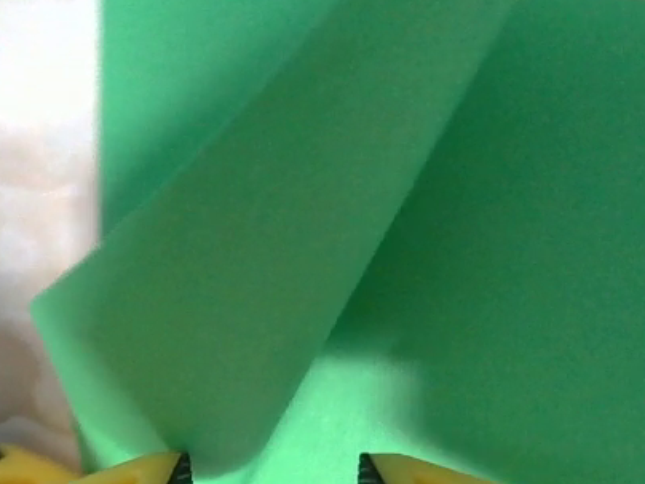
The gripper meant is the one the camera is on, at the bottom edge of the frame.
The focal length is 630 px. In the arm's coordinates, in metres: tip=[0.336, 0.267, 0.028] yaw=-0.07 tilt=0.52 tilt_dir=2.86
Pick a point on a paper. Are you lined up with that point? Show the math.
Paper: at (545, 309)
Going straight down, the gripper lands at: (325, 421)
Error right in the image: about 0.031 m
Error up in the image: about 0.027 m
Image right, in the arm's axes = (cos(yaw), sin(yaw)) = (cos(-0.07), sin(-0.07)) = (0.998, -0.070)
Image up, in the arm's axes = (-sin(yaw), cos(yaw)) = (0.070, 0.998)
Move = error right * image right + error up * image up = 0.031 * (0.998, -0.070) + 0.027 * (0.070, 0.998) = (0.033, 0.025) m
Goal = tip + move = (0.336, 0.267) + (0.033, 0.025) = (0.369, 0.292) m
Distance to move = sqrt(0.033^2 + 0.025^2) = 0.041 m
Lined up (within 0.02 m)? 0.041 >= 0.02, so no
